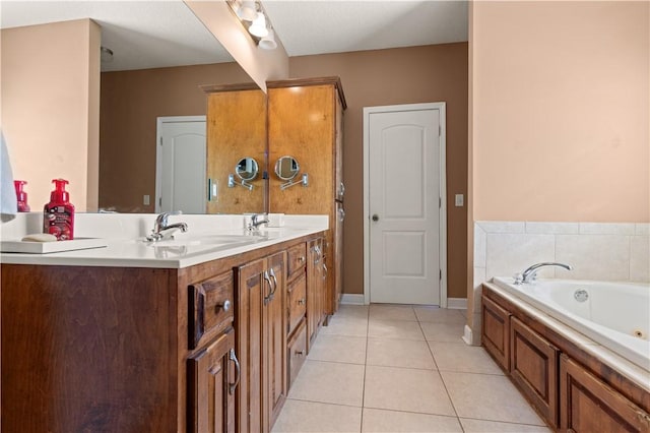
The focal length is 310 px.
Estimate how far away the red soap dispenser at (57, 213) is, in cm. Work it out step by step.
Opposite edges: (59, 178), (59, 240)
Actual span ≈ 17.2 cm
Span in the image = 240 − 178 = 62 px
Distance from the camera = focal length × actual span ÷ span in the image = 310 × 17.2 ÷ 62 = 86.0 cm
